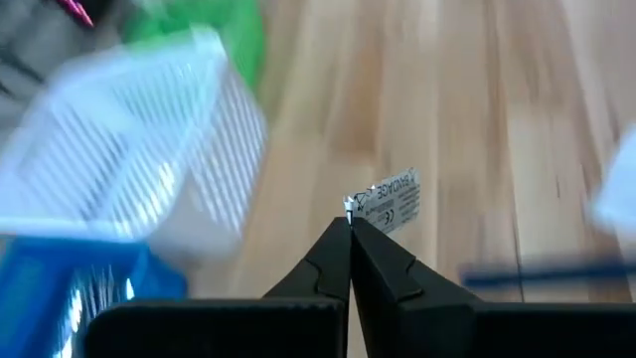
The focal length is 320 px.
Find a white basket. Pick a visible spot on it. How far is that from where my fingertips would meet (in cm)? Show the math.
Where the fingertips would meet: at (349, 237), depth ~ 11.0 cm
White basket: at (131, 158), depth ~ 33.7 cm
Forward = object depth - fingertip depth = 33.7 - 11.0 = 22.7 cm
Right of the fingertips ~ -20.8 cm
Down from the fingertips ~ -4.3 cm
Straight-line distance = sqrt(forward**2 + right**2 + down**2) = sqrt(22.7**2 + (-20.8)**2 + (-4.3)**2) = 31.1 cm
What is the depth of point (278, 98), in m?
0.30
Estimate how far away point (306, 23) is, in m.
0.34
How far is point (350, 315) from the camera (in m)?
0.20
